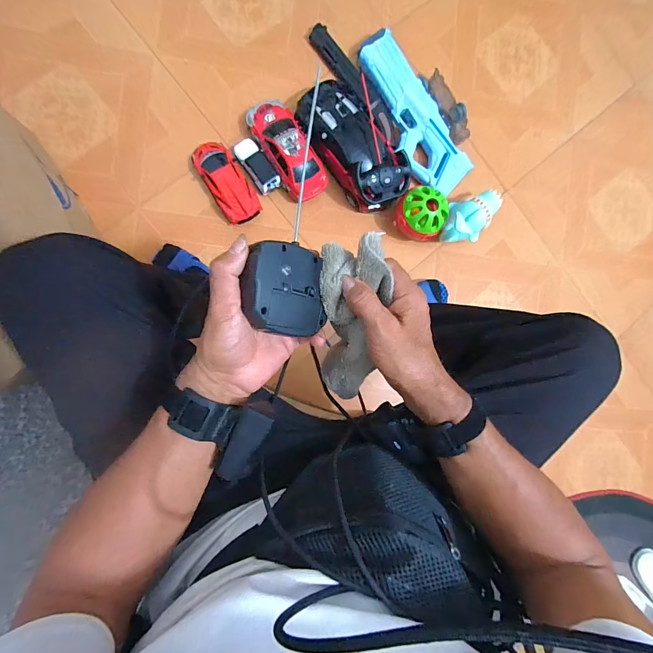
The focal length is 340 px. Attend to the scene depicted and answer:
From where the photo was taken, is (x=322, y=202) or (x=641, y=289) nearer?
(x=322, y=202)

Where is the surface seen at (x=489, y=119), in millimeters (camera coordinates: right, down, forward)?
(410, -521, 861)

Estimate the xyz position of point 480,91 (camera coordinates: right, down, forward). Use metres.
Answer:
(0.387, -0.589, 0.856)

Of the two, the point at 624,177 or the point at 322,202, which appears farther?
the point at 624,177

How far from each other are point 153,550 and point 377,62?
978 mm

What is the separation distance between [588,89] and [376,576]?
1232mm

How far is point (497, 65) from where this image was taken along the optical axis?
0.866m

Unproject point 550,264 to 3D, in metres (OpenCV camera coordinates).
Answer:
(0.580, -0.159, 0.881)

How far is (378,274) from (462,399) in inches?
5.24

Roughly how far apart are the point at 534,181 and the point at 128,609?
43.04 inches

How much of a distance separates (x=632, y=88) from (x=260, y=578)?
4.500 ft

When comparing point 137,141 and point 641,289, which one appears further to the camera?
point 641,289

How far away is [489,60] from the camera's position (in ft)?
2.830

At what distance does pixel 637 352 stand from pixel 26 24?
1676 millimetres

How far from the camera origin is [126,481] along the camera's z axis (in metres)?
0.277

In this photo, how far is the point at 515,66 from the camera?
87.1 centimetres

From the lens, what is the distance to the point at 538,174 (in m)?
0.872

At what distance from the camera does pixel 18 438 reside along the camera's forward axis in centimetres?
72.3

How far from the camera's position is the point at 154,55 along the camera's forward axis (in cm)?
76.7

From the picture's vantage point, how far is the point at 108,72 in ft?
2.493

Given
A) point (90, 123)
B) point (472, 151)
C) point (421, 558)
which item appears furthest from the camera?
point (472, 151)

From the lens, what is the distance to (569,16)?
2.918ft

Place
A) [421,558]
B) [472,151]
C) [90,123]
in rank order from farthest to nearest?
[472,151] > [90,123] > [421,558]
